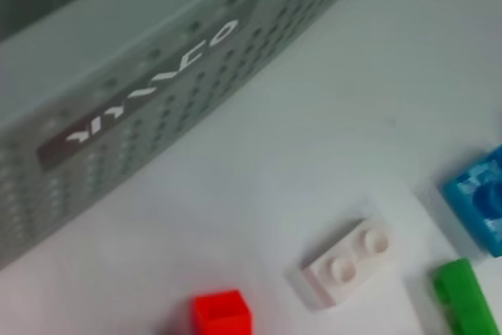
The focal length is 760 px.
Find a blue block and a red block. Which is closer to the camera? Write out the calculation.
Blue block: pixel (500, 200), depth ≈ 27.7 cm
Red block: pixel (223, 320), depth ≈ 23.3 cm
Comparison: 23.3 < 27.7
Closer: red block
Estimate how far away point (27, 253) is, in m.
0.24
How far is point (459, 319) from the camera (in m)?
0.26
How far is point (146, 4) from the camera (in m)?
0.11
